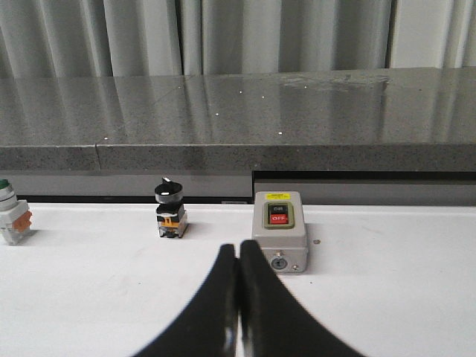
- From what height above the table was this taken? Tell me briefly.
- The lens's height over the table is 264 mm.
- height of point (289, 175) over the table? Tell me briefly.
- Measured up from the table, point (289, 175) is at 42 mm.
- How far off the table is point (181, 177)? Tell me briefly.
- Relative to the table, the height of point (181, 177) is 40 mm.
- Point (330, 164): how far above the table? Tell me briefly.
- Measured up from the table, point (330, 164) is at 67 mm.
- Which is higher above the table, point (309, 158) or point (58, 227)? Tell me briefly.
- Of point (309, 158) and point (58, 227), point (309, 158) is higher.
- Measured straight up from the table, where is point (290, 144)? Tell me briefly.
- Point (290, 144) is 94 mm above the table.
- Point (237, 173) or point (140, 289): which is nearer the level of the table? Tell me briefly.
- Of point (237, 173) and point (140, 289), point (140, 289) is lower.
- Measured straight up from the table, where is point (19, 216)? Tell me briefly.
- Point (19, 216) is 35 mm above the table.
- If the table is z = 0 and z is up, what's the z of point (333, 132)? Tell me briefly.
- Measured up from the table, point (333, 132) is at 94 mm.
